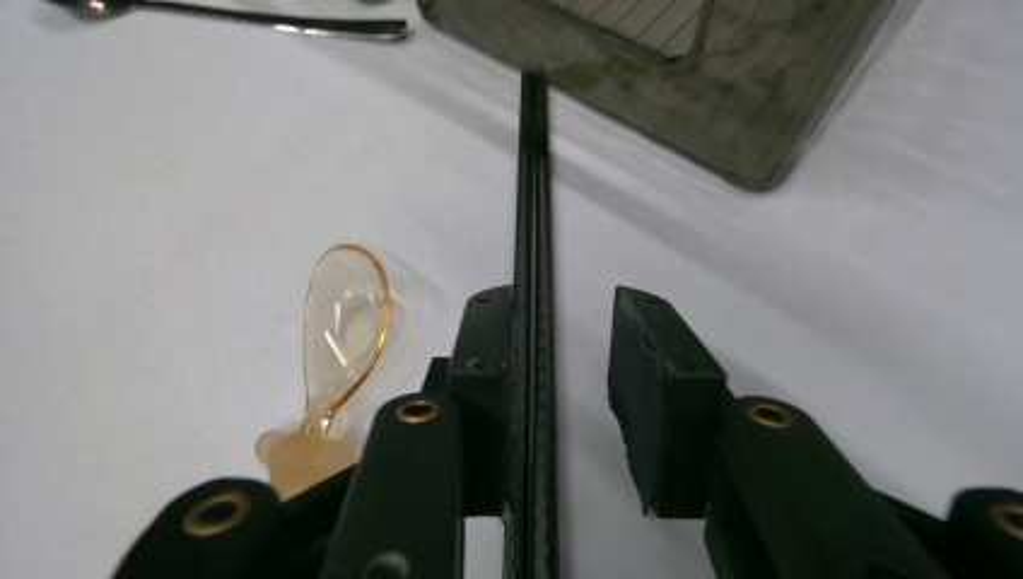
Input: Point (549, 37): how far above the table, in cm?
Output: 2.1
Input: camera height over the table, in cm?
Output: 13.3
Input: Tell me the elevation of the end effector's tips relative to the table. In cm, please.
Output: 3.0
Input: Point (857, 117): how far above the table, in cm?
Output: 0.0
